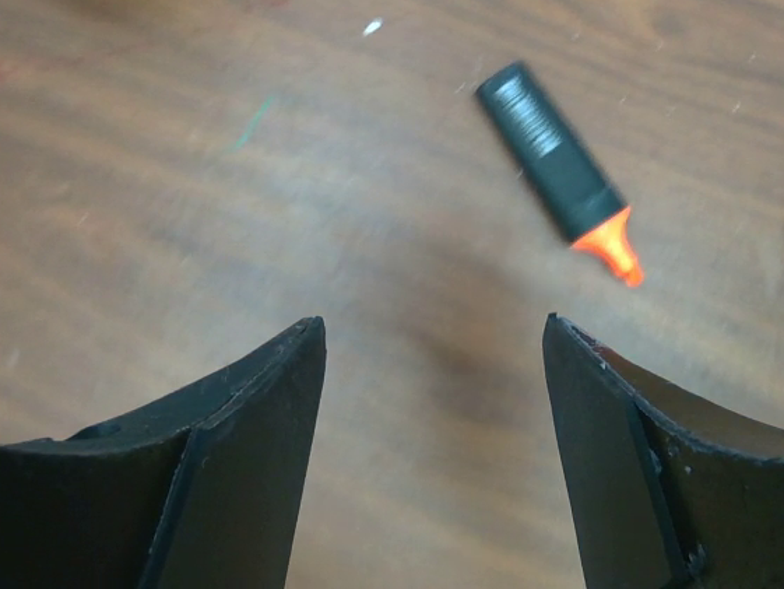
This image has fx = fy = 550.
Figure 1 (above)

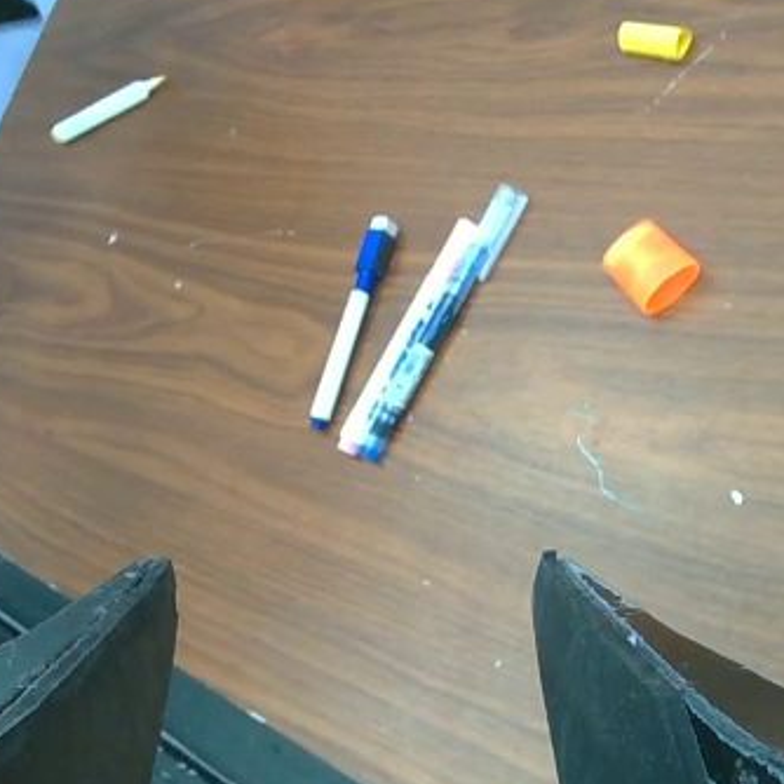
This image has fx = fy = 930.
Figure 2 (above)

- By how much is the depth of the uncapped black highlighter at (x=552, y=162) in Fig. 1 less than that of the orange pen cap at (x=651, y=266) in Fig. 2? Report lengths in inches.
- 5.9 inches
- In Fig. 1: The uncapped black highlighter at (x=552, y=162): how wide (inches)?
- 1.0 inches
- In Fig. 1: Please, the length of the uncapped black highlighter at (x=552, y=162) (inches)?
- 4.0 inches
